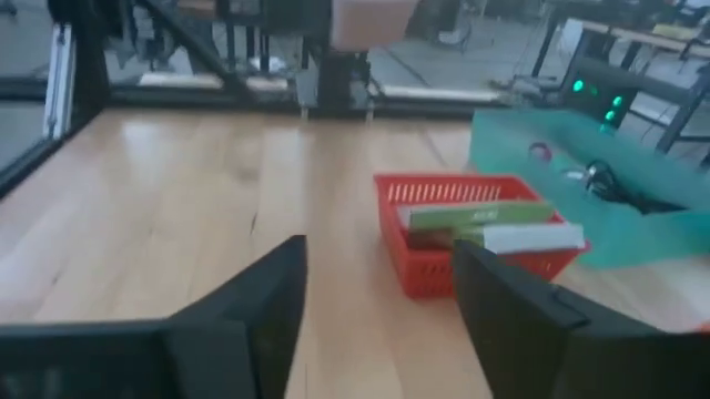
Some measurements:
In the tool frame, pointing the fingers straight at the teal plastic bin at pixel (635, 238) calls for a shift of 0.25 m to the right and 0.09 m down.
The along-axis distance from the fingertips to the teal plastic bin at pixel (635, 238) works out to 0.20 m.
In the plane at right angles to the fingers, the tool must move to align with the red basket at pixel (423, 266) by 0.04 m to the right and 0.08 m down.
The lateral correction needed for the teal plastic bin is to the right.
